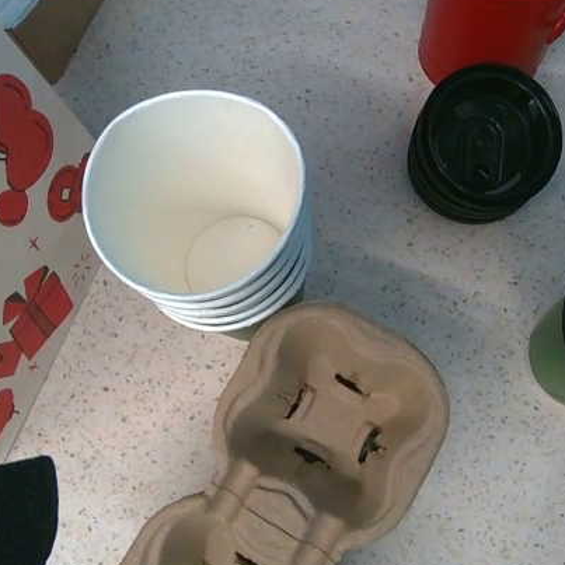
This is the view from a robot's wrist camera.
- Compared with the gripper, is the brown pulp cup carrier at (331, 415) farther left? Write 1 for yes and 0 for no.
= 0
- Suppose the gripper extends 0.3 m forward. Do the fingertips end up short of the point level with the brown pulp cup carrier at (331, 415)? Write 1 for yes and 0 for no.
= 0
